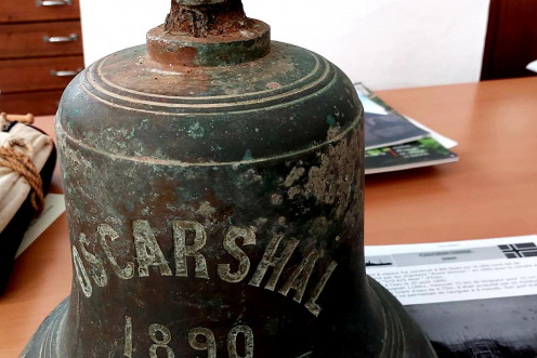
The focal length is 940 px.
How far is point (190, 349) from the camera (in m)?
0.504
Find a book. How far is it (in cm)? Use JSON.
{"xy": [406, 142], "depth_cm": 91.7}
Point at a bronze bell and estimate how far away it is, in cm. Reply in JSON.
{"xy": [217, 300], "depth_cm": 48.9}
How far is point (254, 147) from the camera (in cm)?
46.1
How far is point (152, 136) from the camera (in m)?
0.461
